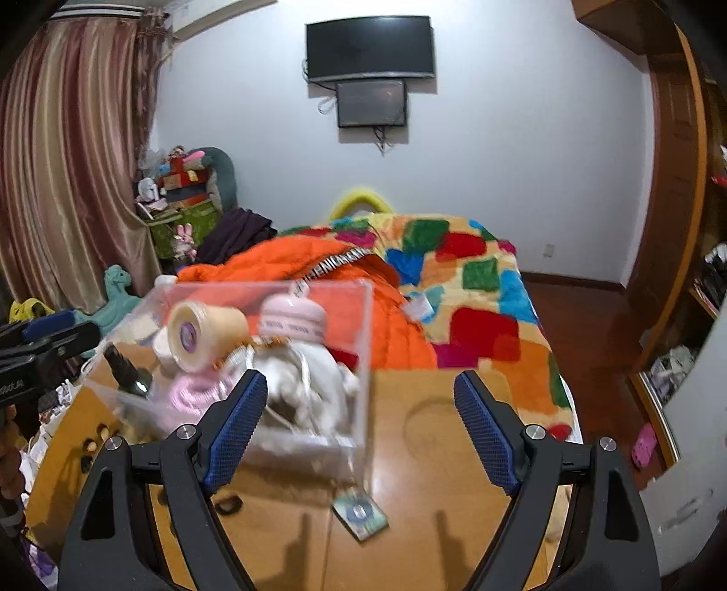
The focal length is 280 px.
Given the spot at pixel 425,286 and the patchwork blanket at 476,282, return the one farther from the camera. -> the spot at pixel 425,286
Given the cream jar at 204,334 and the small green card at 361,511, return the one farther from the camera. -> the cream jar
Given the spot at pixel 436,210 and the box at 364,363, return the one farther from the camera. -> the spot at pixel 436,210
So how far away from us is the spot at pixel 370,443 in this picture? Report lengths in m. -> 0.208 meters
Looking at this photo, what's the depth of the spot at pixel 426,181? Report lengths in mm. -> 1556 millimeters
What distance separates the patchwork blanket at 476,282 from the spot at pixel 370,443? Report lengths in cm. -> 53.4 centimeters
